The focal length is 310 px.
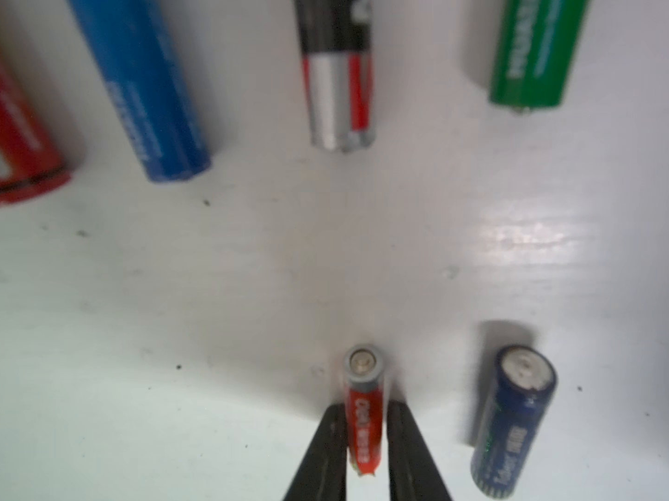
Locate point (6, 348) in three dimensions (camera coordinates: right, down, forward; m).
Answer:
(-0.090, 0.026, 0.099)

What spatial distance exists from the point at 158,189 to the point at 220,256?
0.055 feet

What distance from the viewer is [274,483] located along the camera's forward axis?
12.6 cm

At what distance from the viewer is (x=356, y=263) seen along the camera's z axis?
0.07 meters

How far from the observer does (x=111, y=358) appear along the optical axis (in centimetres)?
9.6

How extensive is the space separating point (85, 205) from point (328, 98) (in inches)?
2.26

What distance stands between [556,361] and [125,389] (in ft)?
0.41

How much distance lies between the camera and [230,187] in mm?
63

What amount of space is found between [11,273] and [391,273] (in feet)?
0.29

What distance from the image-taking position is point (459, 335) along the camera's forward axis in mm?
75

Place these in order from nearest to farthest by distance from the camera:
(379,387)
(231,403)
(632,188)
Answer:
1. (632,188)
2. (379,387)
3. (231,403)

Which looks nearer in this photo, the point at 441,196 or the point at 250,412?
the point at 441,196

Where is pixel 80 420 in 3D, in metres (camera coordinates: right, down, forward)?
(-0.083, 0.053, 0.116)

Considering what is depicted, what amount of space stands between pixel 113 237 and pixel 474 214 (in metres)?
0.08

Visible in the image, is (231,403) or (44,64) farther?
(231,403)

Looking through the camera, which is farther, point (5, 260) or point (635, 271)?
point (5, 260)

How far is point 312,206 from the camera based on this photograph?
6.2cm

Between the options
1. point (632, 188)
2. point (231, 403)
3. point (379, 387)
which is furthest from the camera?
point (231, 403)

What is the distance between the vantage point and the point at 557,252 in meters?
0.06

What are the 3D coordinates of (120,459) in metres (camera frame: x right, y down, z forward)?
(-0.079, 0.073, 0.128)

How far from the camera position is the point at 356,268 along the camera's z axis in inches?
2.69

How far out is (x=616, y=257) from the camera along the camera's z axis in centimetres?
5.7
